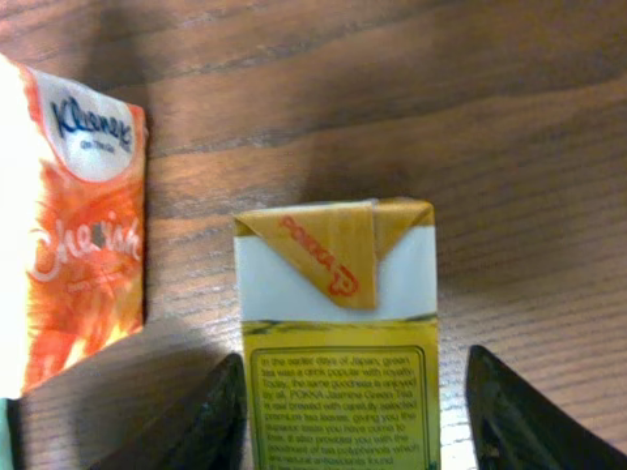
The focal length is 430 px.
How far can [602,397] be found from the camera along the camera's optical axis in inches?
4.93

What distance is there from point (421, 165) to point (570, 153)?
45 millimetres

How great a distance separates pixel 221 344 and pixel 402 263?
3.43 inches

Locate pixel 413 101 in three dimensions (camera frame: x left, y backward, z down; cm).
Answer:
(-3.1, -12.8, -4.1)

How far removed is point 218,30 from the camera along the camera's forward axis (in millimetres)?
136

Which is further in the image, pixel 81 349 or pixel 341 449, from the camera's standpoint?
pixel 81 349

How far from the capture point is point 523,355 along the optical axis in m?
0.128

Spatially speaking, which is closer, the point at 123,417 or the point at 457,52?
the point at 457,52

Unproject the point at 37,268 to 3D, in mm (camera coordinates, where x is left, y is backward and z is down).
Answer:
(61, -99, 7)

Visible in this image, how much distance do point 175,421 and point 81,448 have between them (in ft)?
0.375

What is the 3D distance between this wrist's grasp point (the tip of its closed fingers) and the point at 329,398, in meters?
0.016

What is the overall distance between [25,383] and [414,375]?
0.085m

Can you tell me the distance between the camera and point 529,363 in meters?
0.128

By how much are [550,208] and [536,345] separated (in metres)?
0.043

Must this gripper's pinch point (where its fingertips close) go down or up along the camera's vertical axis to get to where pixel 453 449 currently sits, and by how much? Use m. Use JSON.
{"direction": "down", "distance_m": 0.035}

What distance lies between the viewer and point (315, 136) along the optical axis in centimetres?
13.4

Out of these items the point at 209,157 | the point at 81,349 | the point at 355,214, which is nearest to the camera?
the point at 355,214

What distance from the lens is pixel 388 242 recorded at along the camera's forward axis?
0.076m

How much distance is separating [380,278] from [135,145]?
93mm

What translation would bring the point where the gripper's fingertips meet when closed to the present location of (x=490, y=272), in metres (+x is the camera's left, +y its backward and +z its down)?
(-0.048, -0.033, -0.023)

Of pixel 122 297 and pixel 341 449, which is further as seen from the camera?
pixel 122 297

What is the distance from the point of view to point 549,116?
122 mm

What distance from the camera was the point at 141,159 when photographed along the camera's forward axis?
0.136m

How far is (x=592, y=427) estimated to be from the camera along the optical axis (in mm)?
126

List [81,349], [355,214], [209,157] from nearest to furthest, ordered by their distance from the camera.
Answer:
[355,214], [81,349], [209,157]

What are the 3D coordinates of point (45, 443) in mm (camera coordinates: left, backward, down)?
(93, -155, 73)

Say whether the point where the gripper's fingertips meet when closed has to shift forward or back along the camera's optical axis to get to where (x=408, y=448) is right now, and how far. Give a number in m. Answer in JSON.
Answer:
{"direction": "back", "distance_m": 0.017}
